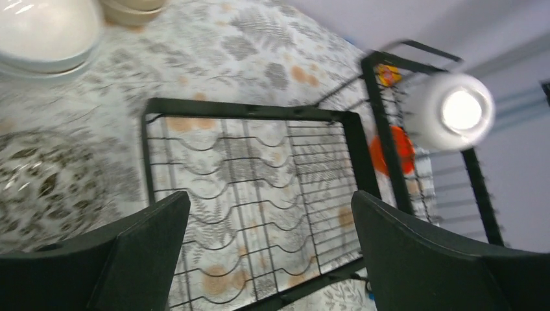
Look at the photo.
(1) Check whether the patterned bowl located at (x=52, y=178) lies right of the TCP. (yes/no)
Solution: No
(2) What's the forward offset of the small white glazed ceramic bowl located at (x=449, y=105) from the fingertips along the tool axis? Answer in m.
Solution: 0.187
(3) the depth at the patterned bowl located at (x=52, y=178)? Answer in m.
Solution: 0.316
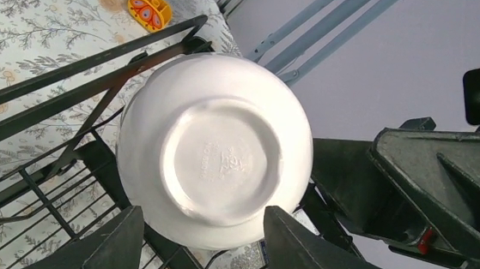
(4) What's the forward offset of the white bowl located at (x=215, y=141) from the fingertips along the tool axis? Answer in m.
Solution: 0.039
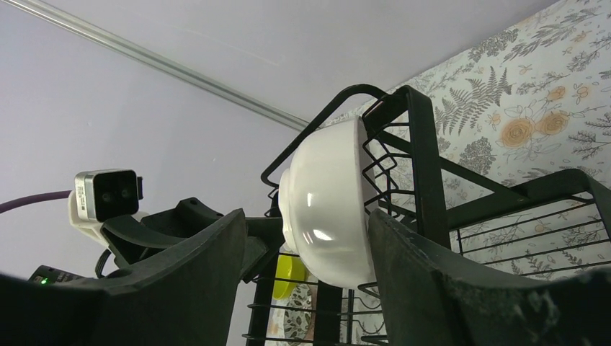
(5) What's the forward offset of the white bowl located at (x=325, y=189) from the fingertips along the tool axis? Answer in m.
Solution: 0.012
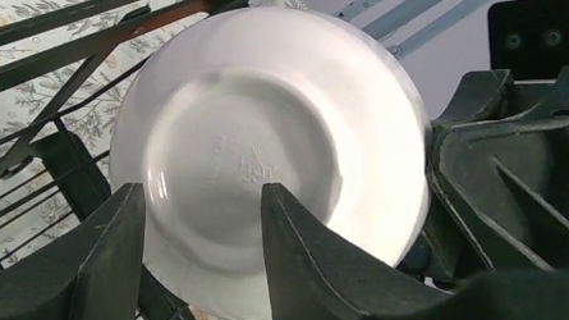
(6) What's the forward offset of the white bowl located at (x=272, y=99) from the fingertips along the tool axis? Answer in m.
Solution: 0.031
